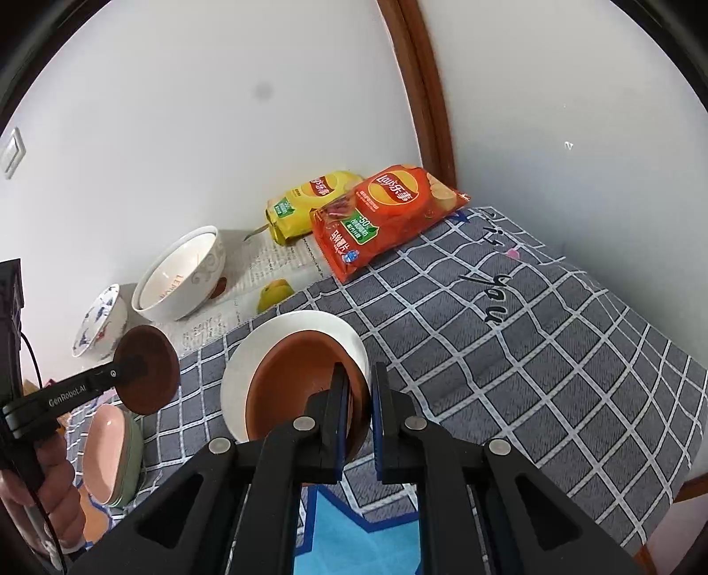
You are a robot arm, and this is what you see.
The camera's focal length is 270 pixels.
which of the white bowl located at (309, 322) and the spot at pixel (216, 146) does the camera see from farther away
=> Looks like the spot at pixel (216, 146).
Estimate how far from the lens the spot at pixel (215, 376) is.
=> Close to 27.6 cm.
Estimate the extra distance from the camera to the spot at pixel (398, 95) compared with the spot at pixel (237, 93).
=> I'd say 10.3 cm.
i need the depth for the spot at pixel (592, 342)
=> 17.6 cm or so.
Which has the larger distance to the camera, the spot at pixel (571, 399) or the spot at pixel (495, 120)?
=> The spot at pixel (495, 120).
